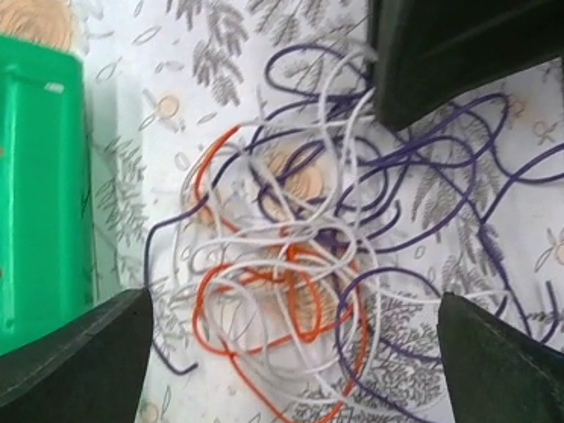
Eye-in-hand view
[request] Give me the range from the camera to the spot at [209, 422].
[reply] Close to 24.5 cm.
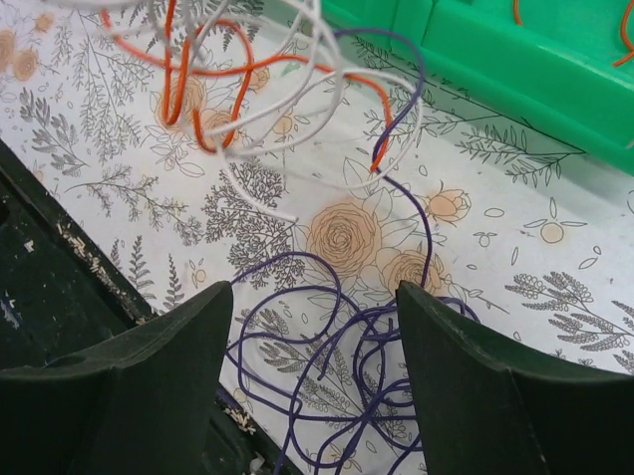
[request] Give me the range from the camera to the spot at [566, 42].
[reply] Close to 17.8 cm.
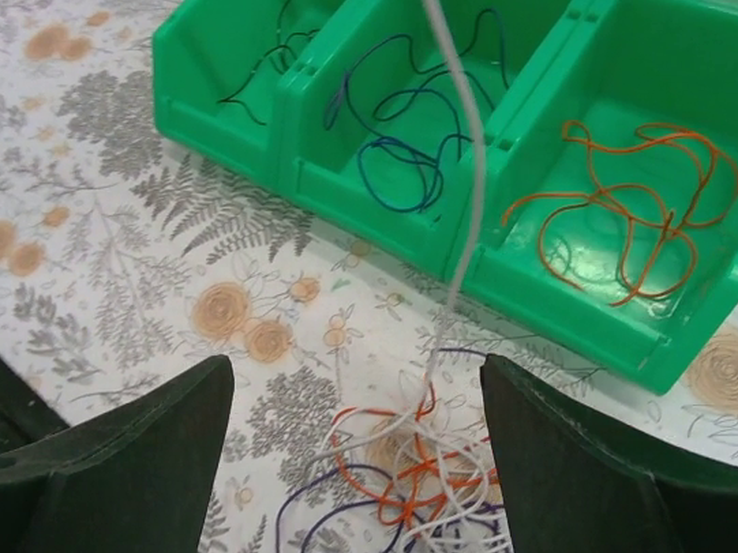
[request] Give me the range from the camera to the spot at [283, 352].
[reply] Close to 32.4 cm.
